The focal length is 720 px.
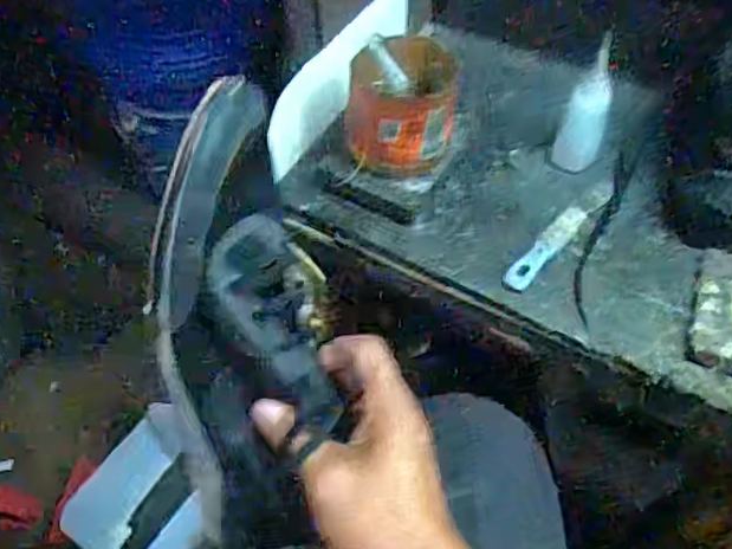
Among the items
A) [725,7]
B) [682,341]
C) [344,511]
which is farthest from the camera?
[725,7]

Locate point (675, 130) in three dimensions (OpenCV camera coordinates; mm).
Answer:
(238, -111, 561)

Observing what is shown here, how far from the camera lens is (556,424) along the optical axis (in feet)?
1.63

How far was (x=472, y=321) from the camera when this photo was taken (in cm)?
52.2

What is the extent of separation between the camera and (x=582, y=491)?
1.594 ft

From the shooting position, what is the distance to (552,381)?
0.50 meters

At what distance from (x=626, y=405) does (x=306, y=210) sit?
10.65 inches

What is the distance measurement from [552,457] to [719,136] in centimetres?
26.6

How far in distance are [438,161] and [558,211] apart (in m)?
0.10

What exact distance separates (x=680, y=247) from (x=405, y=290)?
0.20m

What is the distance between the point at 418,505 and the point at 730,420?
0.748 ft

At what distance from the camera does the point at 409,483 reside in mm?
359

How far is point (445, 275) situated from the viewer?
52.9 centimetres

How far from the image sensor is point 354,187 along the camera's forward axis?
1.809 feet

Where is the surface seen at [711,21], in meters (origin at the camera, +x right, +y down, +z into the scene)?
(0.254, -0.186, 0.539)

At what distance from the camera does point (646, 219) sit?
1.814 feet

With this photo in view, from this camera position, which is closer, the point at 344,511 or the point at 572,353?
the point at 344,511

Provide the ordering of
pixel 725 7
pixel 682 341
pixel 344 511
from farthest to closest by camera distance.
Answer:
pixel 725 7 → pixel 682 341 → pixel 344 511

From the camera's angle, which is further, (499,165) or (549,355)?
(499,165)

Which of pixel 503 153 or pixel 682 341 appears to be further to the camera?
pixel 503 153

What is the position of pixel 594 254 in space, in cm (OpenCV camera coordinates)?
(16.8, -1.4, 53.4)

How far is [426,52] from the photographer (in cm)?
52.2

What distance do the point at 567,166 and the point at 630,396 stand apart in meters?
0.20
